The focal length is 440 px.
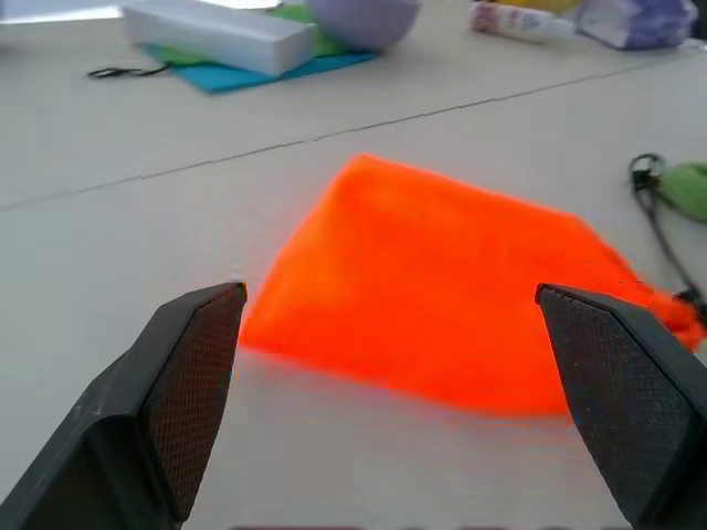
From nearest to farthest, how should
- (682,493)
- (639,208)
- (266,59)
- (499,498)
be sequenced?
(682,493)
(499,498)
(639,208)
(266,59)

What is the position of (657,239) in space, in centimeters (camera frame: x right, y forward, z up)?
(17.8, 25.1, 1.6)

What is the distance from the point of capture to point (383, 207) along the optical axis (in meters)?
0.214

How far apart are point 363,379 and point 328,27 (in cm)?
42.2

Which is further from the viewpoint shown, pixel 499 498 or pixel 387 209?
pixel 387 209

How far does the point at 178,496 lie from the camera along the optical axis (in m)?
0.066

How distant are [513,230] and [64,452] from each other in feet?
0.630

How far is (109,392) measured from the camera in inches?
2.34

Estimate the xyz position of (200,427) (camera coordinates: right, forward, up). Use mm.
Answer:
(-26, 75, -28)

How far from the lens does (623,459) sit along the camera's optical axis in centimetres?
7.0

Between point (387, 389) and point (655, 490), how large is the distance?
0.100 metres

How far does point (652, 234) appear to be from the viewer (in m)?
0.254

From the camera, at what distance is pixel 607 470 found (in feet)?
0.249

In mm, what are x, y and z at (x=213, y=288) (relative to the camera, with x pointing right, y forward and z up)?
(-29, 93, -5)

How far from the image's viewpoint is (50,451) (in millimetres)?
54

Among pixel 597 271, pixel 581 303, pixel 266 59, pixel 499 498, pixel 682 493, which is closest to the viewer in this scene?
pixel 682 493

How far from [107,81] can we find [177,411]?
41.9cm

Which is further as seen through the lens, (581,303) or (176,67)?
(176,67)

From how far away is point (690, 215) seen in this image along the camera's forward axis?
273 mm

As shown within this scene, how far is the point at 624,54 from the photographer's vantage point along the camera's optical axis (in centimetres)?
55.9

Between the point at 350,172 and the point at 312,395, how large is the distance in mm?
127

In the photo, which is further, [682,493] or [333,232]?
[333,232]
